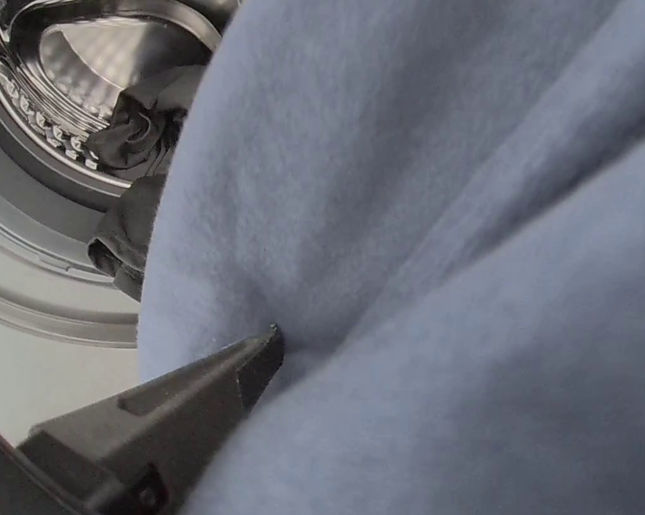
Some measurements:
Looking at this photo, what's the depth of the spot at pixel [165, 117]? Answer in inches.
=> 11.2
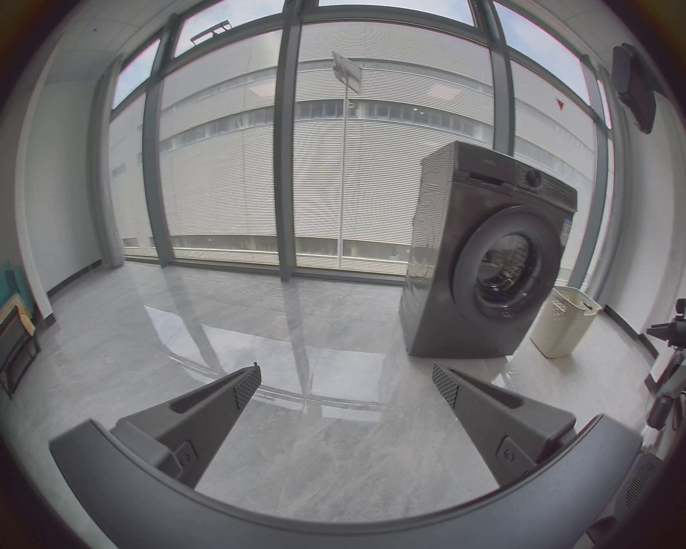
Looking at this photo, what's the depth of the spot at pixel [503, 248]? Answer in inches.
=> 20.5
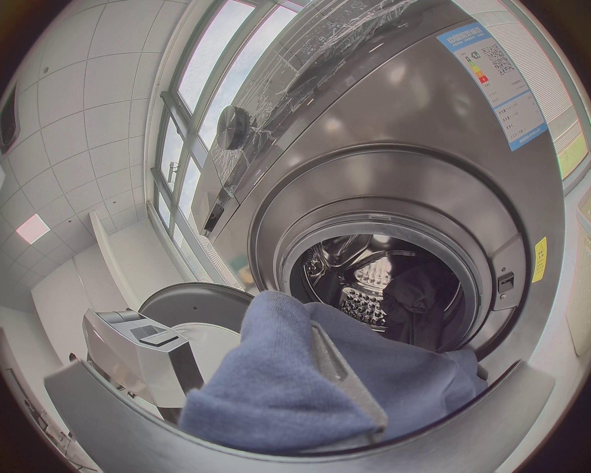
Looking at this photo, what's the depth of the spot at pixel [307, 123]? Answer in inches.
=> 5.3
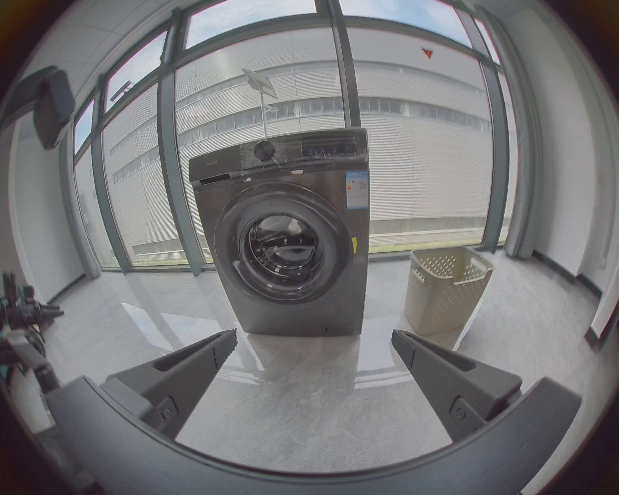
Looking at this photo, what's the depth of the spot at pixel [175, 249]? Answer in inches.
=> 57.5
